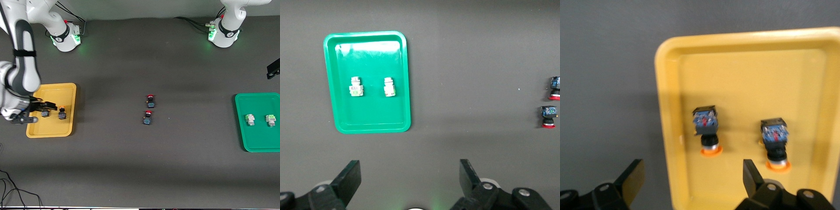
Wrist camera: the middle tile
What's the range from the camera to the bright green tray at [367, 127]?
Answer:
Approx. 60.0 cm.
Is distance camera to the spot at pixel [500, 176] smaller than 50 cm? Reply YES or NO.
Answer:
NO.
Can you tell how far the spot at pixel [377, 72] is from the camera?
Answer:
Approx. 57.5 cm.
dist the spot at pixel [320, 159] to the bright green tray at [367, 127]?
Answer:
Approx. 23.9 cm.
